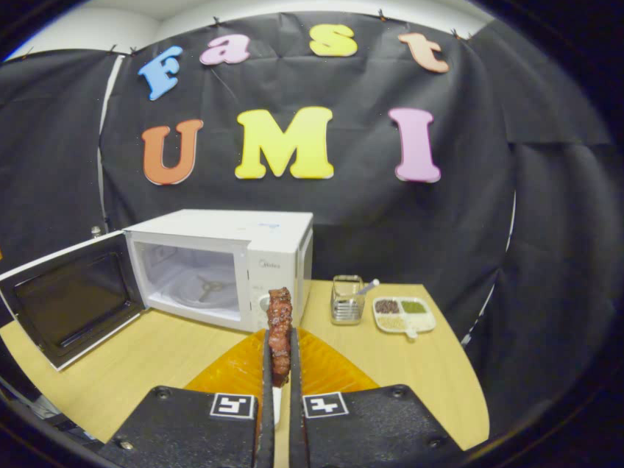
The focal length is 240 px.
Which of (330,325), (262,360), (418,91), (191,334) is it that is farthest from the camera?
(418,91)

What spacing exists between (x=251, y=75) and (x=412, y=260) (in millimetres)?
1023

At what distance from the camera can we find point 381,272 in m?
0.864

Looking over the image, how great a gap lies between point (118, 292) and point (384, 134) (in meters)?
0.983

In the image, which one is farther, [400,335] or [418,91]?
[418,91]

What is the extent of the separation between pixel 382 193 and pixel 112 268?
0.848 meters

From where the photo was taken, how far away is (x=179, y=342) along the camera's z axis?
406 mm

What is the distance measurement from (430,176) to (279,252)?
67.3cm

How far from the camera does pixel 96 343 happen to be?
30.2cm

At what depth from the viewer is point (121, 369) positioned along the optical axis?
0.272m

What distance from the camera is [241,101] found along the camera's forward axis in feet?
2.445

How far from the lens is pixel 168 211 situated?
0.849m

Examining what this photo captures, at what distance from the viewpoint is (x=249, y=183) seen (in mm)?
828

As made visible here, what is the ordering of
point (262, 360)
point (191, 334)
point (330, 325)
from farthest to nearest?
point (330, 325)
point (191, 334)
point (262, 360)

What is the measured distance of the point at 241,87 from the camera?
28.59 inches

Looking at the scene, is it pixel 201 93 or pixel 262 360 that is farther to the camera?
pixel 201 93

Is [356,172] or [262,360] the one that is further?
[356,172]

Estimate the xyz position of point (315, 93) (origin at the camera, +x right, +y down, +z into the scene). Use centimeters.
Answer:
(3.8, -60.0, 74.2)

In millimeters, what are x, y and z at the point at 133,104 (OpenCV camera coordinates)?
(-767, -689, 677)

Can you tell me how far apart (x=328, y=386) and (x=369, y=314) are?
577 mm

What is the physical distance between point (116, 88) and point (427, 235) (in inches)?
61.52

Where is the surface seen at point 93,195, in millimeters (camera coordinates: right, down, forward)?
(-961, -210, 696)

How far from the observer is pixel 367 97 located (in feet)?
2.376
